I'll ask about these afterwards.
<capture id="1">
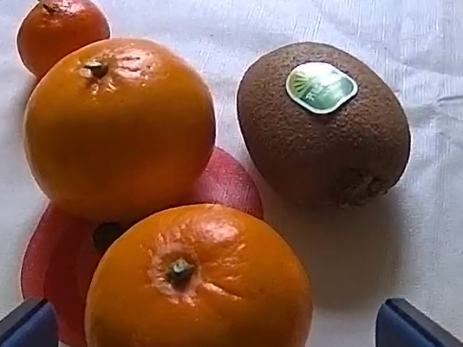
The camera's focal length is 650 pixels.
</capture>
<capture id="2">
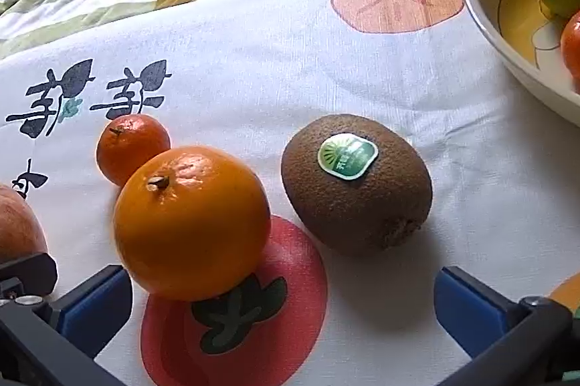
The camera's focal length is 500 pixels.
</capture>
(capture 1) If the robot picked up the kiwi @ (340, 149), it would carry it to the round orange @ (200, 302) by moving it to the left in the frame.
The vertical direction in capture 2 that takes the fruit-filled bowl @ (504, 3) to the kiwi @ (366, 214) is down.
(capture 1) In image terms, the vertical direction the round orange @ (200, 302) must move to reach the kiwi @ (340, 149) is up.
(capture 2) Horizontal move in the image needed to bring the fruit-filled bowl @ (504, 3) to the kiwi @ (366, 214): left.
